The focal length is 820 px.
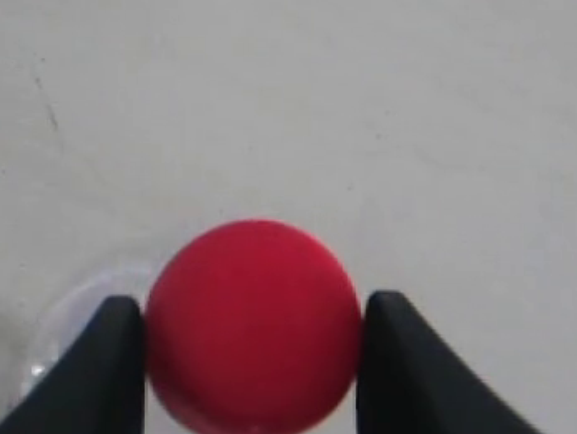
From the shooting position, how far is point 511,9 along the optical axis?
507mm

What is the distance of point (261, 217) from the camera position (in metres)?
0.397

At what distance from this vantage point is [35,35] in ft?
1.242

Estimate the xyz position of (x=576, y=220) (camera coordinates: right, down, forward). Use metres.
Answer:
(0.162, 0.001, 0.473)

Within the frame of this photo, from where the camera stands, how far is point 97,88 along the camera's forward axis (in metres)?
0.383

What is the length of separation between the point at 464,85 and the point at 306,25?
3.96 inches

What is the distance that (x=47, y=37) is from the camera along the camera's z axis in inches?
14.98

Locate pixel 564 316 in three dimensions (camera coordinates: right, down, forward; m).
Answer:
(0.145, 0.052, 0.448)

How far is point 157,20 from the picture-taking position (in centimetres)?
40.6

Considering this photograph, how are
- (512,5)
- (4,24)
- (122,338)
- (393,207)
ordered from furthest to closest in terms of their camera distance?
(512,5)
(393,207)
(4,24)
(122,338)

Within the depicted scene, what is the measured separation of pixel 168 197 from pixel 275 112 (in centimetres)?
7.6

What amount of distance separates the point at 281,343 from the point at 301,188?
303 mm

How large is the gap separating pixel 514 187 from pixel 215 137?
175 millimetres

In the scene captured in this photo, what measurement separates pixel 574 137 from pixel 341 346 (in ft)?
1.375

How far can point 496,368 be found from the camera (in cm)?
42.2

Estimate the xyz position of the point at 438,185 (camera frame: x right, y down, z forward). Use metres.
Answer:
(0.080, -0.017, 0.444)

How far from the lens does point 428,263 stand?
426 mm

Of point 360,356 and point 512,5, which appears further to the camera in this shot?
point 512,5

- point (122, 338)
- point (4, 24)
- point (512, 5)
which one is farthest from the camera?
point (512, 5)

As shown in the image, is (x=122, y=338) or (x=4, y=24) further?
(x=4, y=24)

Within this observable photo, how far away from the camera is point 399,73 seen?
45.7cm

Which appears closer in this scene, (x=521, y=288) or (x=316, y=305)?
(x=316, y=305)
